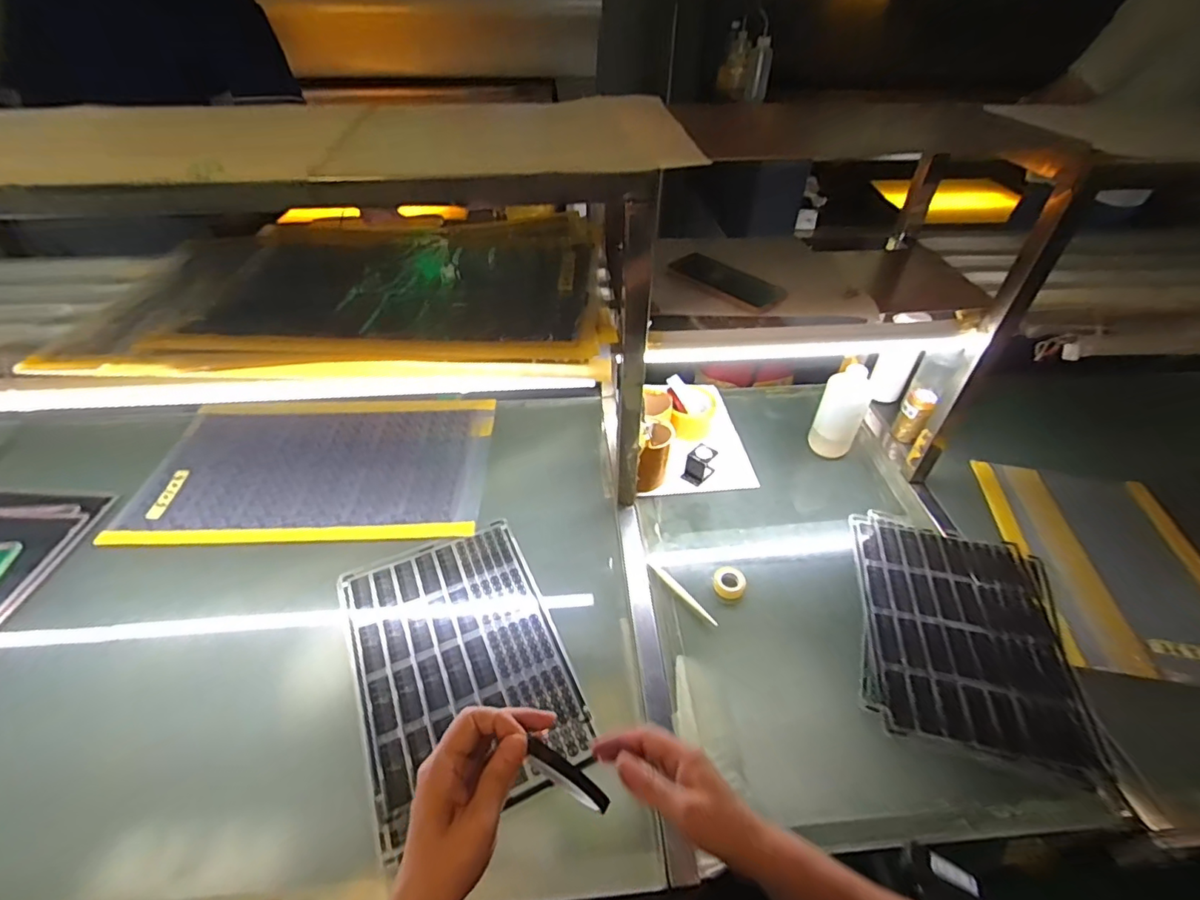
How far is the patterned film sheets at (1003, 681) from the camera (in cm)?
71.1
